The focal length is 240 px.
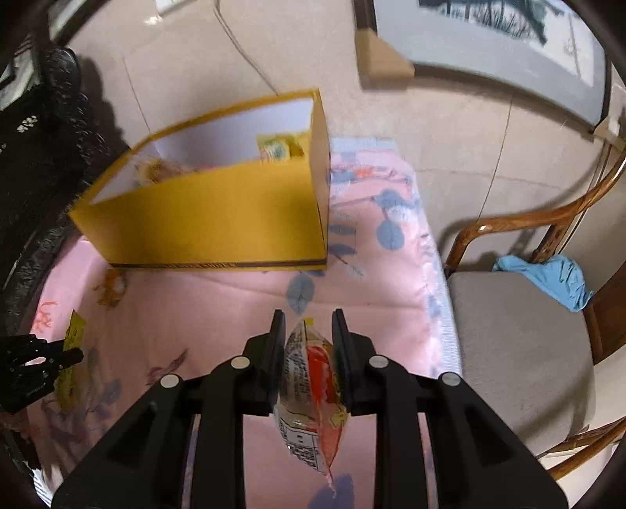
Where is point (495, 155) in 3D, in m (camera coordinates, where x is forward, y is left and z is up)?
(0.381, -0.411, 0.223)

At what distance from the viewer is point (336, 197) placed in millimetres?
300

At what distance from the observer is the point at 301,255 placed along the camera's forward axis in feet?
0.69

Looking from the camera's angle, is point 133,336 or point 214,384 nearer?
point 214,384

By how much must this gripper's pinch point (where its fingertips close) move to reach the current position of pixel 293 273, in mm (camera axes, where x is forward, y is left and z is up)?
(100, 17, 20)

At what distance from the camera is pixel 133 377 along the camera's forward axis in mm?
170

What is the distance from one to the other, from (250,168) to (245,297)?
0.410 feet

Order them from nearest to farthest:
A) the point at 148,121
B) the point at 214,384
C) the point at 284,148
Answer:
the point at 214,384 → the point at 284,148 → the point at 148,121

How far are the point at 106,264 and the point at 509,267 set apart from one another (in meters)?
0.87

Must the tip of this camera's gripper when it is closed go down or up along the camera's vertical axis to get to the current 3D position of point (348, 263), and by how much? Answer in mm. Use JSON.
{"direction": "up", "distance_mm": 29}

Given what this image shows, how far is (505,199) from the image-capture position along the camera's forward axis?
460 millimetres

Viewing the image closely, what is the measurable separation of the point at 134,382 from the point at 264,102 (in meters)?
0.39

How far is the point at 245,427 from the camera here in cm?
14.2

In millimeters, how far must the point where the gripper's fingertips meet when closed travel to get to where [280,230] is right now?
83

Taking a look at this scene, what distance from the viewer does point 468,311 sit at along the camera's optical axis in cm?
41.5

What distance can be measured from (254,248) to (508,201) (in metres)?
0.64

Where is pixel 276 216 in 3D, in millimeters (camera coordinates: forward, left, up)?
(172, 24, 29)

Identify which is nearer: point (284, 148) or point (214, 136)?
point (284, 148)

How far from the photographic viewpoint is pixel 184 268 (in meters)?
0.25

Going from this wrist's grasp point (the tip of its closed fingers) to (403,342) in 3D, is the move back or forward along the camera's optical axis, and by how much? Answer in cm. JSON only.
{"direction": "forward", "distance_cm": 4.0}

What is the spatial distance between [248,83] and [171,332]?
1.357 feet

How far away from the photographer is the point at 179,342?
0.19 meters

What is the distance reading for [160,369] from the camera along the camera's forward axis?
0.18 metres

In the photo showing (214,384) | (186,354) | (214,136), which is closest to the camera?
(214,384)

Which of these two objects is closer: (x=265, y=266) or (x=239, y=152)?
(x=265, y=266)

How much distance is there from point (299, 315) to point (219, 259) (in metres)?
0.10

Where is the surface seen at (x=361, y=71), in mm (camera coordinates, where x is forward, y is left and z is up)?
(303, -84, 302)
